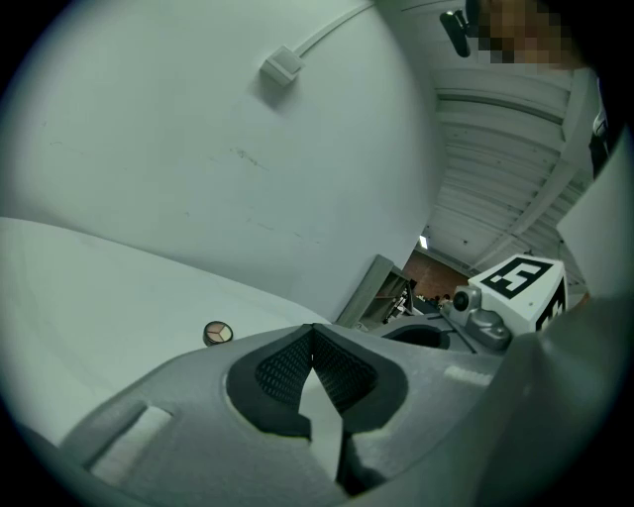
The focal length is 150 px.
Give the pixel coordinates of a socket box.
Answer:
(282, 65)

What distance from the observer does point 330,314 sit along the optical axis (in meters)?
0.990

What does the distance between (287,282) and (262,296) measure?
0.696ft

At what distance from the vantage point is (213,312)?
0.259m

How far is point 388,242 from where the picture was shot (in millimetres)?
1071

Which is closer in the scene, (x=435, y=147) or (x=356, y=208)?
(x=356, y=208)

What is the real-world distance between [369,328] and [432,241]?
14.558ft

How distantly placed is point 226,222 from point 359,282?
0.926 metres

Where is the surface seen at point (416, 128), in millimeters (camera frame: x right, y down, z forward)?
(675, -824, 709)

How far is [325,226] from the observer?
60.7cm

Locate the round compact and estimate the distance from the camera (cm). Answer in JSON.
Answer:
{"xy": [217, 334], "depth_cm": 20.5}

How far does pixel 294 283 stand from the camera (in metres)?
0.643

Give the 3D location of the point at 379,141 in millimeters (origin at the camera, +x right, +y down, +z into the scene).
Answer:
(304, -520, 575)

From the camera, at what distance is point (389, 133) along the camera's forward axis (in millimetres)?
587

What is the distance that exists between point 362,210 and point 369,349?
28.41 inches

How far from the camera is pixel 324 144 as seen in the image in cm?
43.8

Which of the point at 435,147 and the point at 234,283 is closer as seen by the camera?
the point at 234,283

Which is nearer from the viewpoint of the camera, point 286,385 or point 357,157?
point 286,385

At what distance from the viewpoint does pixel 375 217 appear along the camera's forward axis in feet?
2.667
